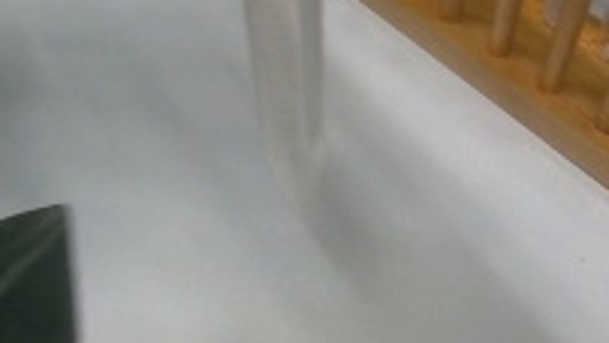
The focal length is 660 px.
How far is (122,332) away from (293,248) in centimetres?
6.8

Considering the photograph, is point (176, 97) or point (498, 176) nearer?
point (498, 176)

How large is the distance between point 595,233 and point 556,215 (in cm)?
1.5

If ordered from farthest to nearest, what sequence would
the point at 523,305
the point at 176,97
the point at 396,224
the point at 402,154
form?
1. the point at 176,97
2. the point at 402,154
3. the point at 396,224
4. the point at 523,305

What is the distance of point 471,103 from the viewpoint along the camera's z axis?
0.295 meters

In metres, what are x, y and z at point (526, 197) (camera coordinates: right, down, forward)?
(0.086, 0.010, 0.258)

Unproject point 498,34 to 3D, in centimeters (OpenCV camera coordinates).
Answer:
(8.3, -5.8, 28.5)

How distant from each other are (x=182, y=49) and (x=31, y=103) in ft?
0.249

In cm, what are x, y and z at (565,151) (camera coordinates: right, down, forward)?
(10.6, -0.8, 27.0)

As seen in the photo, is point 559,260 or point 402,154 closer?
point 559,260

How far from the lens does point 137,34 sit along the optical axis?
0.334 metres

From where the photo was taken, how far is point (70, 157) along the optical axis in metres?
0.277

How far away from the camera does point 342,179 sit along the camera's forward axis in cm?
26.6

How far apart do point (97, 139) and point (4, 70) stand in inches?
2.94

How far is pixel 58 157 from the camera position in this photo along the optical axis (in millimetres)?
277

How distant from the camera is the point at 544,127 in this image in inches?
10.79

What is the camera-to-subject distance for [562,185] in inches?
10.32

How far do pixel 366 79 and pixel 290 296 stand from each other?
0.396 ft

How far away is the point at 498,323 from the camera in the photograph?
22.1 cm

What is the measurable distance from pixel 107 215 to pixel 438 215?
0.423 feet

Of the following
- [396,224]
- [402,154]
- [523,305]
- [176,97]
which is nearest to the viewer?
[523,305]

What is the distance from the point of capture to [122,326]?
0.222 metres
